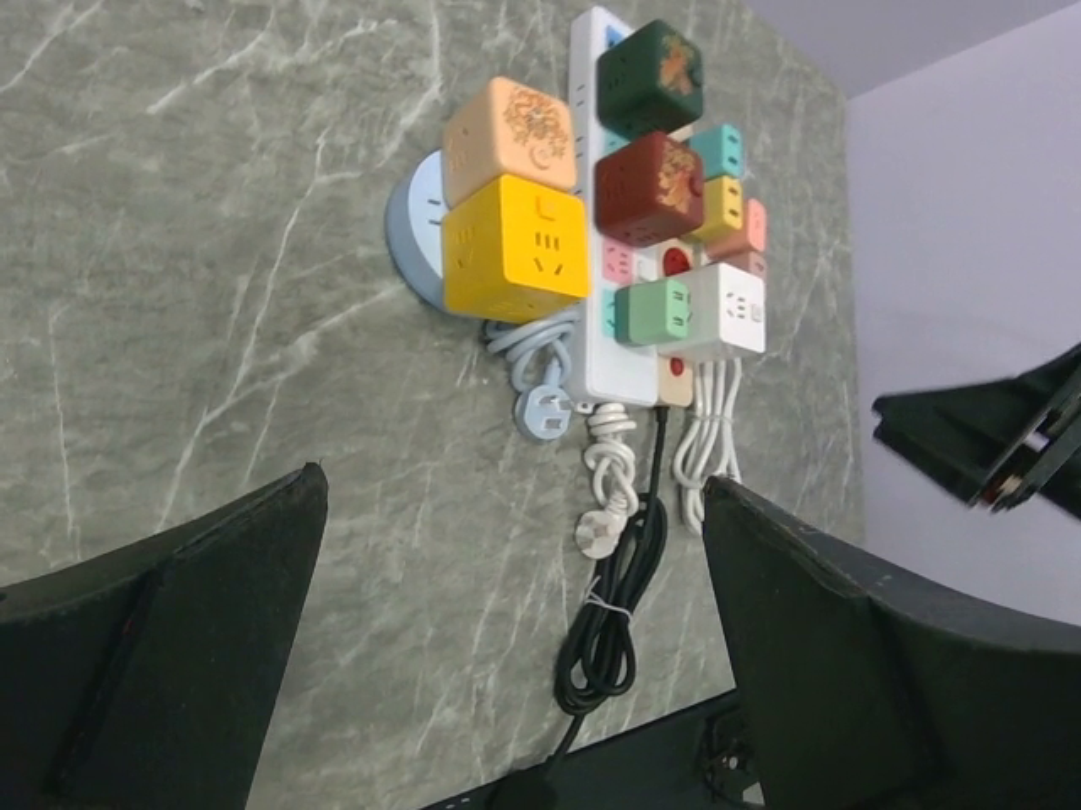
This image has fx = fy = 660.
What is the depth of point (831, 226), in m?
0.811
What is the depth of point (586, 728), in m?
0.472
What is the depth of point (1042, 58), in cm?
73.0
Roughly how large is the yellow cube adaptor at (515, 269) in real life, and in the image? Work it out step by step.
True span ≈ 8.4 cm
Edges: (511, 176), (518, 322)
Apparent span = √((518 − 511)² + (322 − 176)²) = 146 px
